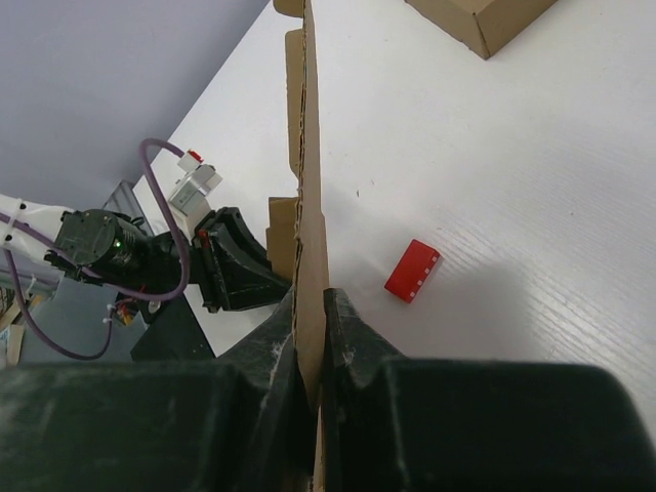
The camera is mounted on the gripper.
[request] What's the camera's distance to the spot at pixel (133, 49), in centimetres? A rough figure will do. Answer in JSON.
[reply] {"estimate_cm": 75}
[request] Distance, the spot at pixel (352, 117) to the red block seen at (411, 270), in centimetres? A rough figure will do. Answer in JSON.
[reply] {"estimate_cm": 25}
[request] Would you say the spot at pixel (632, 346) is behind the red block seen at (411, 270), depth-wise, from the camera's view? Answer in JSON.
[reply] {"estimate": false}
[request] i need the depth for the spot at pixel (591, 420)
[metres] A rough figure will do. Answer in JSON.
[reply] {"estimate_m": 0.03}
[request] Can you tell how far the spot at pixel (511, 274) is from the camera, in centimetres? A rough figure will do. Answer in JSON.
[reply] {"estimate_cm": 35}
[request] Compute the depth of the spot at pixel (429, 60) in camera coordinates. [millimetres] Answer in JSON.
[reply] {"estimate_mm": 493}
